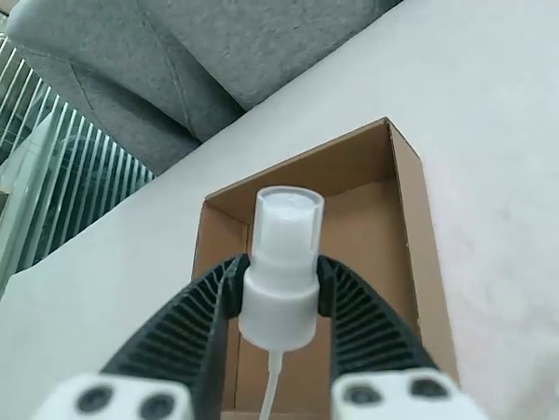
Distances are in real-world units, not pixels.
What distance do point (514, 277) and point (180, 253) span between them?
29.6 cm

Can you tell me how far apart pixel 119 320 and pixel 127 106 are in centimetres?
25.1

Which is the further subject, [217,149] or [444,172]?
[217,149]

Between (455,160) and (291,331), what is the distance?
0.18 meters

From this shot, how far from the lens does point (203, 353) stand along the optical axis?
9.1 centimetres

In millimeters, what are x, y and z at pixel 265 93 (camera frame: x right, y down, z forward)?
(-24, -133, 447)

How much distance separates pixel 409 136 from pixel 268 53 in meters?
0.20

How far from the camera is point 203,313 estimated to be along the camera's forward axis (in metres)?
0.10

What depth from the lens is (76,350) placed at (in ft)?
1.45

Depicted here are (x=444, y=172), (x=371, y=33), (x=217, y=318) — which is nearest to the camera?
(x=217, y=318)

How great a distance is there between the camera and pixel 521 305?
204mm

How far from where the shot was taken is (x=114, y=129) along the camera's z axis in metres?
0.48

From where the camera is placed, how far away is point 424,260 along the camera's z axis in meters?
0.22

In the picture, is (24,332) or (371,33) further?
(24,332)

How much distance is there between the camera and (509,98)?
0.25 metres

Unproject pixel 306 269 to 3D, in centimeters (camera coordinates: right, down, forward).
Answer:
(0.6, 1.9, 12.5)

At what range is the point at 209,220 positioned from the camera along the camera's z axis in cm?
31.6
